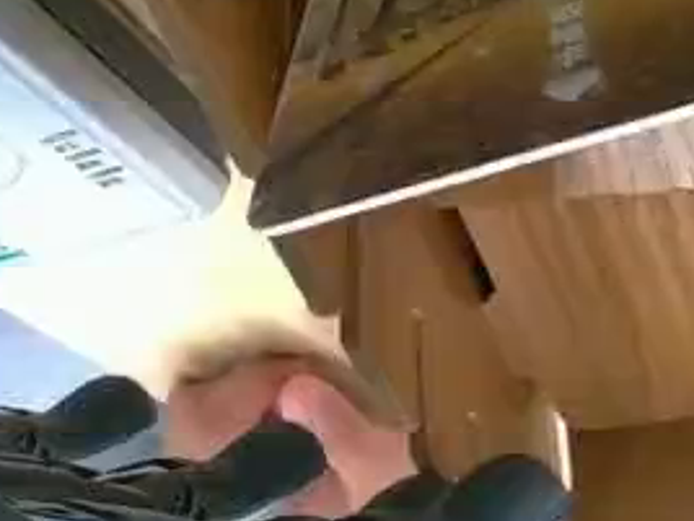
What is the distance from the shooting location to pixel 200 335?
404mm

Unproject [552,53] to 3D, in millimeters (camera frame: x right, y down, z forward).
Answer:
(16, -16, 89)

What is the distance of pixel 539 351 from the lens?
0.224m

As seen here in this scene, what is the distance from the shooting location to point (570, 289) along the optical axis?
0.211 meters

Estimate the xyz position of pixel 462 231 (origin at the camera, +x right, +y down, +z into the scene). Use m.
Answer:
(0.021, -0.006, 0.211)

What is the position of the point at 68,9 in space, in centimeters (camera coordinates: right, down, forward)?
(-5.4, -4.9, 21.2)

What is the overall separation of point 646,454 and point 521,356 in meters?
0.033

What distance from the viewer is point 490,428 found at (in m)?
0.209

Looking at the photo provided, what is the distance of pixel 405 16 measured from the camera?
0.104 m

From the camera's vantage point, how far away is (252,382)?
1.338ft

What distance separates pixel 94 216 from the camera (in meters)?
0.255

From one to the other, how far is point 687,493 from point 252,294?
18.1cm

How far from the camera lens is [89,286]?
0.363m

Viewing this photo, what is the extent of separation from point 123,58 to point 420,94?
0.483 ft

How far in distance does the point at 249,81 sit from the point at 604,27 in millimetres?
63

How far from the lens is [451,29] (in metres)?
0.099

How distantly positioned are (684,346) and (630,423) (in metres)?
0.025
